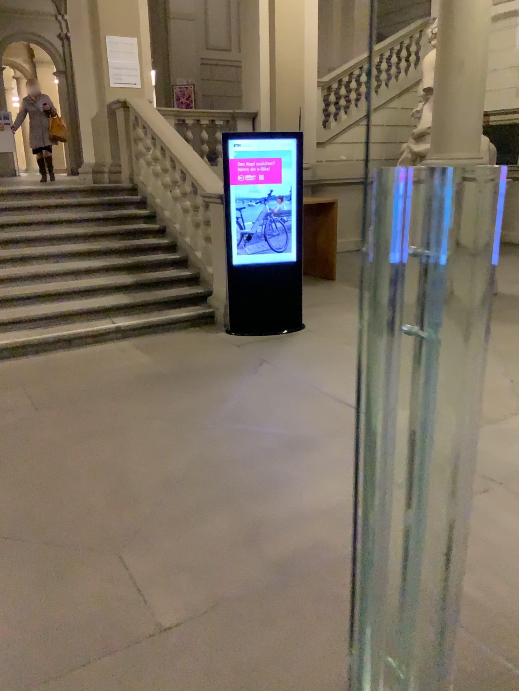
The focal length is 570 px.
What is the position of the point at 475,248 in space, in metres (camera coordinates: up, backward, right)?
(0.12, -0.77, 0.29)

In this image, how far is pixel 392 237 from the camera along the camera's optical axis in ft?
3.05

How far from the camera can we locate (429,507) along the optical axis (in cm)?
91

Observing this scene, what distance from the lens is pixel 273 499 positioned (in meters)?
2.75

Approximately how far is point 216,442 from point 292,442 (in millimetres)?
439

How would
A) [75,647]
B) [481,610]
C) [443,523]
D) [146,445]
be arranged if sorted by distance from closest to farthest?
[443,523], [75,647], [481,610], [146,445]

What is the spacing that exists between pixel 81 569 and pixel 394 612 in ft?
4.00

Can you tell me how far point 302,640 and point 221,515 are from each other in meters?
0.80

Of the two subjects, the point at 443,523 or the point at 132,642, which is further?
the point at 132,642

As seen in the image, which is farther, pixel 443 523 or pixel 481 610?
pixel 481 610

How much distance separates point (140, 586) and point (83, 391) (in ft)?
7.12

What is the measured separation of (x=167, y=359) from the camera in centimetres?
476

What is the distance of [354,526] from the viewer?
8.14ft

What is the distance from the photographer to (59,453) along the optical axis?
10.6 ft

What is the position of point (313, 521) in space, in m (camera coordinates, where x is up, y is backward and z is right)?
(-0.82, -2.58, 0.25)

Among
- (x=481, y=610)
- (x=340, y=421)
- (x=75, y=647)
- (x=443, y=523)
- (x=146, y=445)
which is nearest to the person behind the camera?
(x=443, y=523)

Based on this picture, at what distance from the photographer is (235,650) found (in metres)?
1.89

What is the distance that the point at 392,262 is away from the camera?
0.94 meters

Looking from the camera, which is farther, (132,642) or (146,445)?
(146,445)

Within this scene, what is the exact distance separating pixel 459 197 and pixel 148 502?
2.34 metres

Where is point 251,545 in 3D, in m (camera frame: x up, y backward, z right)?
(-0.88, -2.42, -0.03)

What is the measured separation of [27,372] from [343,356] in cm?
253

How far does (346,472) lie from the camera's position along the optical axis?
2.95m
